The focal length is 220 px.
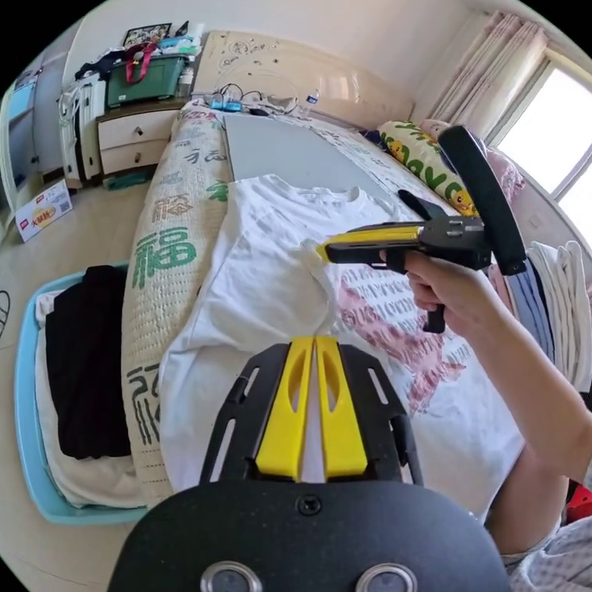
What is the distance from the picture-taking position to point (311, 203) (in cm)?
46.9

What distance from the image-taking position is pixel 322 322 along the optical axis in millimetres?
271

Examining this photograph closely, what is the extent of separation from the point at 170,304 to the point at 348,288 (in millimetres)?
250

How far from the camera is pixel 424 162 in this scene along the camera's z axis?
4.323 ft

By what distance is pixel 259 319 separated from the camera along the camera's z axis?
25.2 centimetres

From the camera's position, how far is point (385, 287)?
353 millimetres

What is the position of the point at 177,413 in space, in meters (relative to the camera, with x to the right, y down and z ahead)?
(-0.112, 0.103, 0.167)

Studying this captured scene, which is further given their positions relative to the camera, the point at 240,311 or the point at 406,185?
the point at 406,185

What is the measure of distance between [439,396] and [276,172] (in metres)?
0.617

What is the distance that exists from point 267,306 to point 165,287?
0.149 meters

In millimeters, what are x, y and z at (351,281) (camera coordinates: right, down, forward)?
(85, -24, 334)

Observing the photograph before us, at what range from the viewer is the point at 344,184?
640 millimetres

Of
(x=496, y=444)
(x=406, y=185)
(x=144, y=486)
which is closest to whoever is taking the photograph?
(x=144, y=486)

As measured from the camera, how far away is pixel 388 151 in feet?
5.263

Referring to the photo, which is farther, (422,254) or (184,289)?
(184,289)

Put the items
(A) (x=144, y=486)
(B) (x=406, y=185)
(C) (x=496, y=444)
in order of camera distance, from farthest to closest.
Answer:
(B) (x=406, y=185) → (C) (x=496, y=444) → (A) (x=144, y=486)

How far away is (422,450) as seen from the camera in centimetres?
19.1

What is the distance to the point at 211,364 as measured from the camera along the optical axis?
20.7 cm

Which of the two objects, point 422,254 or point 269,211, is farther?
point 269,211

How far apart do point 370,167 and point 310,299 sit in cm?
99.1

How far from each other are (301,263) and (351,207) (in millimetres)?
284

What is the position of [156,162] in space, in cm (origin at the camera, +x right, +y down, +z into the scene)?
(-101.3, -100.6, 128.0)

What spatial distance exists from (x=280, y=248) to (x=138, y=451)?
0.324 meters
